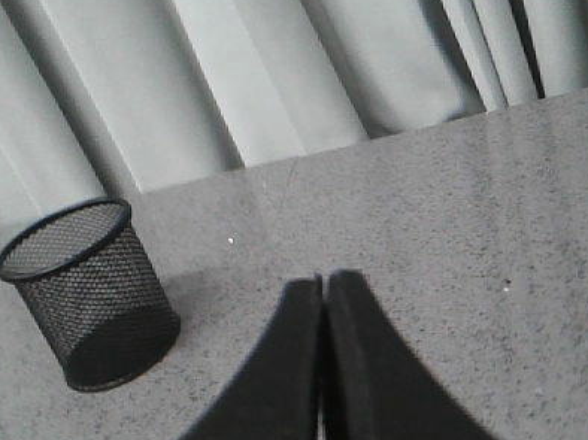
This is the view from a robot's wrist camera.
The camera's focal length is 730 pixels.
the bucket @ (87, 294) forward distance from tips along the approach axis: 29 centimetres
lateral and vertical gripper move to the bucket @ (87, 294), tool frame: left: 14 centimetres and down: 18 centimetres
